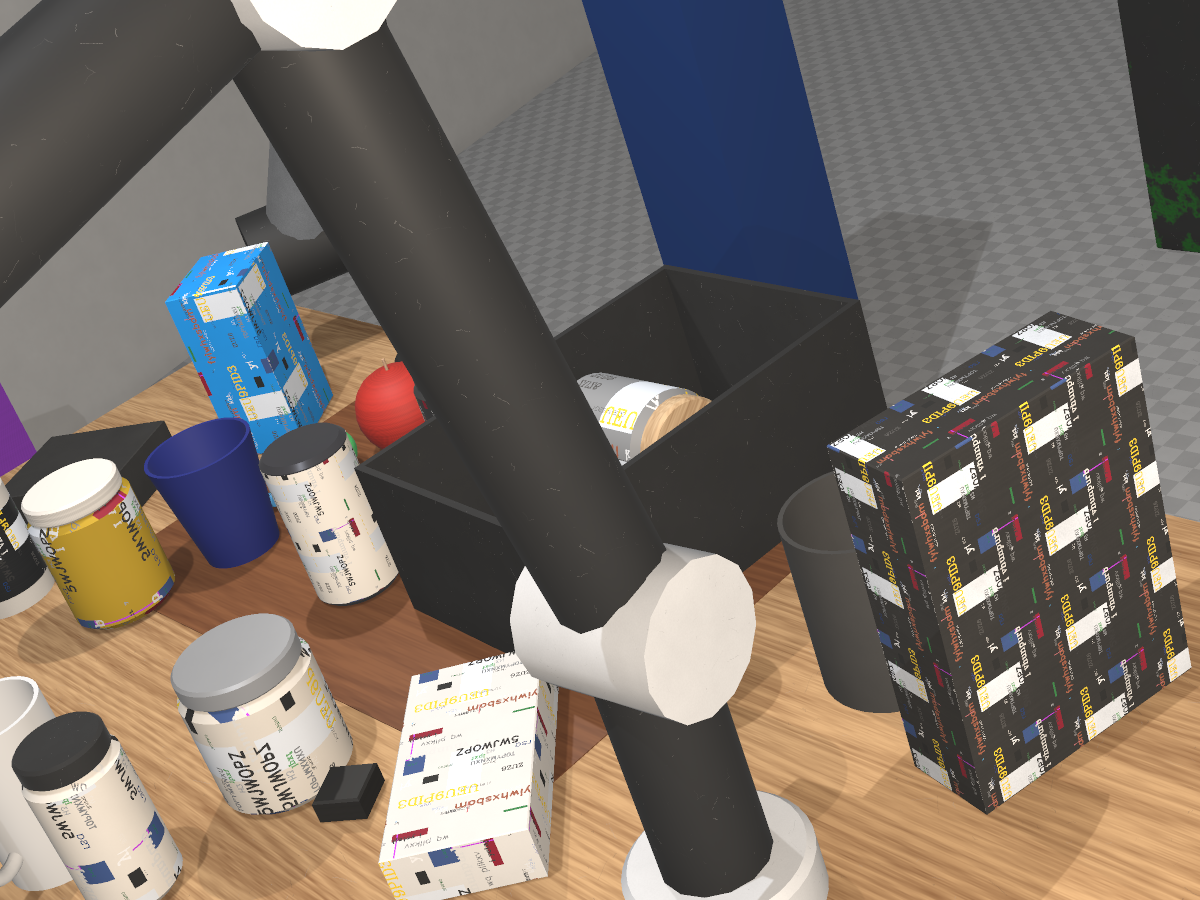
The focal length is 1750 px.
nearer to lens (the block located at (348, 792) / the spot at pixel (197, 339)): block located at (348, 792)
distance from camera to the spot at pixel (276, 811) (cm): 107
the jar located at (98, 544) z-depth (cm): 131
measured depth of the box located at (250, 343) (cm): 148
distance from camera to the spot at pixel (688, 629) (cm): 78
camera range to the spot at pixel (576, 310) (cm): 381
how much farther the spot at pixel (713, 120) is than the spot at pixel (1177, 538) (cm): 137
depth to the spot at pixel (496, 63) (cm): 512
